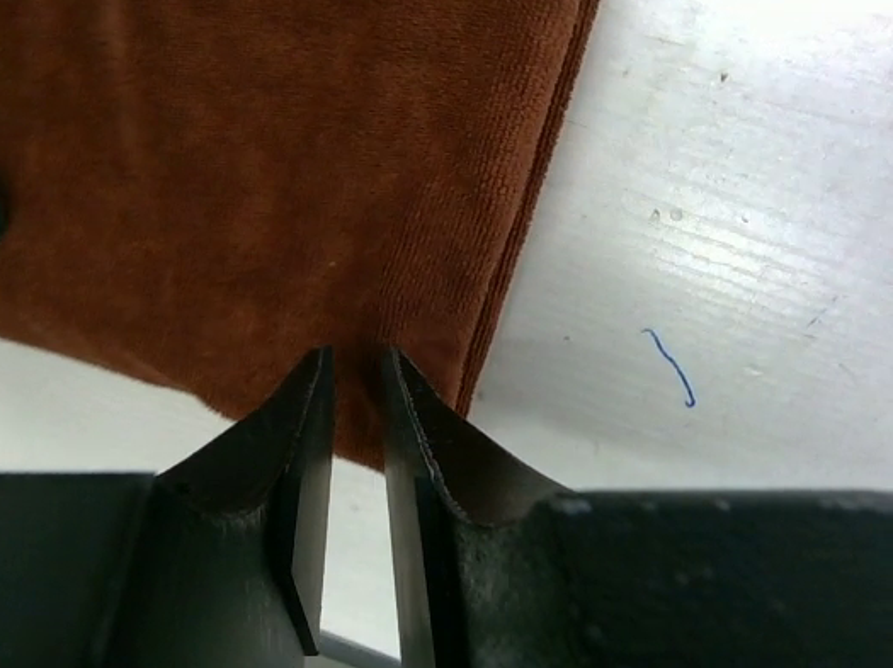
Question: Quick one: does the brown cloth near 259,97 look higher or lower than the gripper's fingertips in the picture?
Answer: Higher.

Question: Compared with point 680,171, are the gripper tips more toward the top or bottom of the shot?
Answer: Bottom.

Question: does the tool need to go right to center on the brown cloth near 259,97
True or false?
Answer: False.

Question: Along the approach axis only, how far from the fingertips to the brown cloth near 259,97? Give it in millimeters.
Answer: 43 millimeters.

